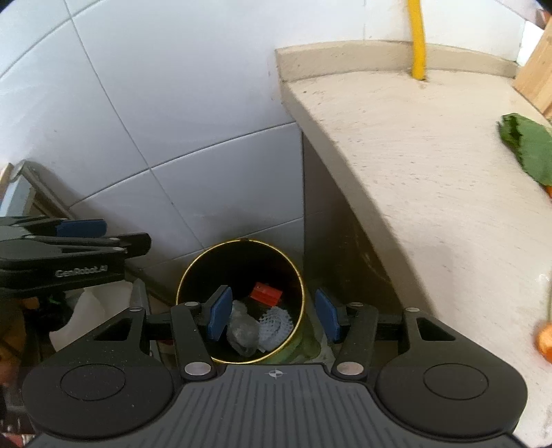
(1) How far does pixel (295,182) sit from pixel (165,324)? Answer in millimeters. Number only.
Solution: 388
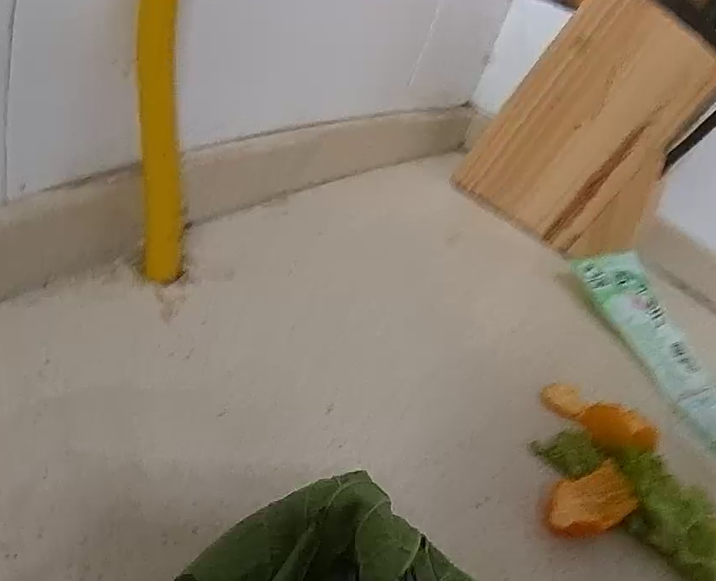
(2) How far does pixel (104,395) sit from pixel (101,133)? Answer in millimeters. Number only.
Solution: 132
